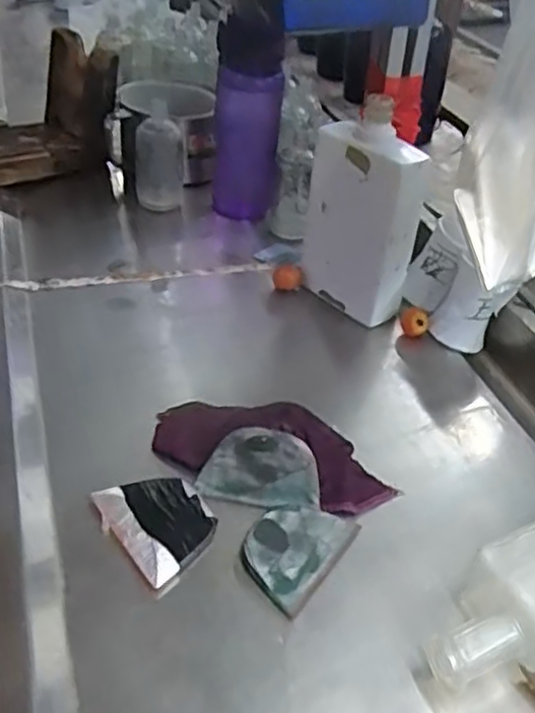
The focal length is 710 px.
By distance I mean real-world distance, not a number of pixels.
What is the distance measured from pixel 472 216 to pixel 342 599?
27.0 centimetres

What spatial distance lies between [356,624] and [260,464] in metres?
0.130

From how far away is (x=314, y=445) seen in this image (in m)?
0.526

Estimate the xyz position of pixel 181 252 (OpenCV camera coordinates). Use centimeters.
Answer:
(-10.0, -12.2, 83.5)

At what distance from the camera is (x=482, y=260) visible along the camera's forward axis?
0.488 meters

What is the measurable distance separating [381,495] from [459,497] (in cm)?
6.2

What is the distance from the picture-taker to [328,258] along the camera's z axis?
70.5 cm

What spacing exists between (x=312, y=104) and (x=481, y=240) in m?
0.511

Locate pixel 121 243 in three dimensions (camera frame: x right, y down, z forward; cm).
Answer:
(-17.0, -13.3, 84.6)

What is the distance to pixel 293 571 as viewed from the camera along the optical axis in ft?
1.498

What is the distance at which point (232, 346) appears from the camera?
0.678m

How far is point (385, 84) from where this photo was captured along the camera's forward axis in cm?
65.1

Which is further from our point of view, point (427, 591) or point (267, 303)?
point (267, 303)

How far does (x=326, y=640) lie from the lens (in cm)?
42.5

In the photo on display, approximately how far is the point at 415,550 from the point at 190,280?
0.389 m

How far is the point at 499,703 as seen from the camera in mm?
414

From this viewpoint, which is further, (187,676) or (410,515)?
(410,515)

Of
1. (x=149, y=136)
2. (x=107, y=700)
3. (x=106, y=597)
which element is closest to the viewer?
(x=107, y=700)

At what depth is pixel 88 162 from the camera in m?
0.932

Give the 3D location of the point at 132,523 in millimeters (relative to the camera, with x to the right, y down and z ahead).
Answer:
(-87, 109, 478)

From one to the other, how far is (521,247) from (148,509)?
31.5 cm

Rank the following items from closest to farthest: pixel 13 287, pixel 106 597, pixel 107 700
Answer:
pixel 107 700
pixel 106 597
pixel 13 287

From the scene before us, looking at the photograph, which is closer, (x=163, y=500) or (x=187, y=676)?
(x=187, y=676)
